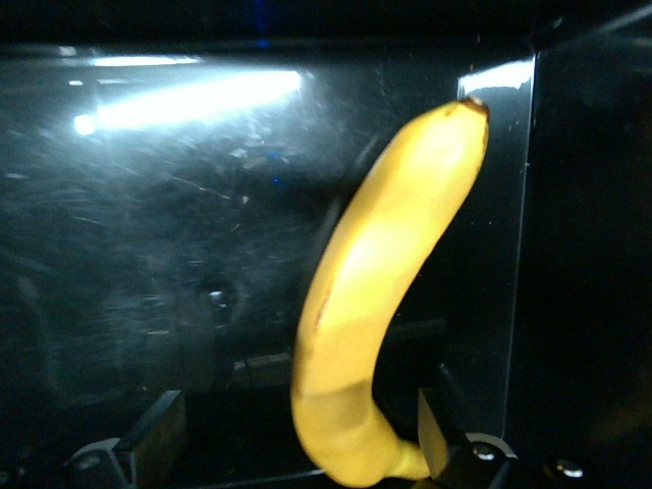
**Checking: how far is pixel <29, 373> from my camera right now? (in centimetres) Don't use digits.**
Nineteen centimetres

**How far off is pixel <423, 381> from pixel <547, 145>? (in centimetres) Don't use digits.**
Thirteen centimetres

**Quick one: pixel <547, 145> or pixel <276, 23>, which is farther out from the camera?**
Pixel <547, 145>

